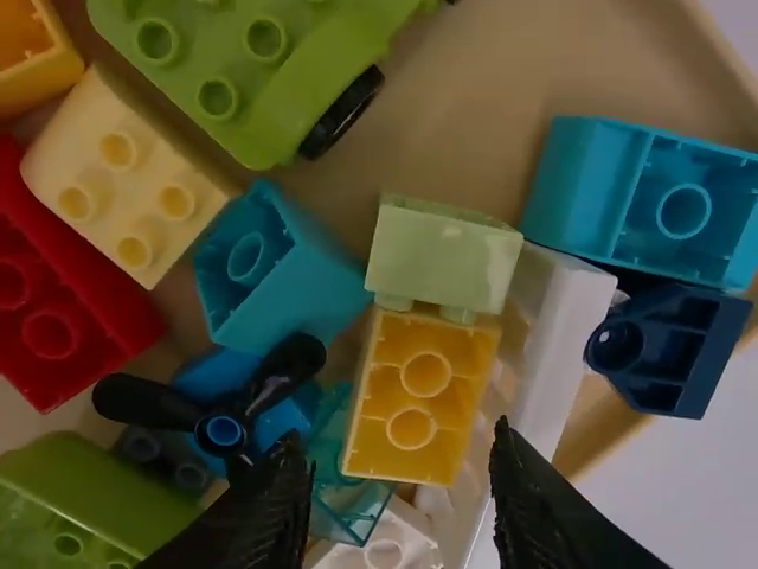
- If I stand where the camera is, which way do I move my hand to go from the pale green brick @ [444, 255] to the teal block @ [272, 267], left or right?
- left
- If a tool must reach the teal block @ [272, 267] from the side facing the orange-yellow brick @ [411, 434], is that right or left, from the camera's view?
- right
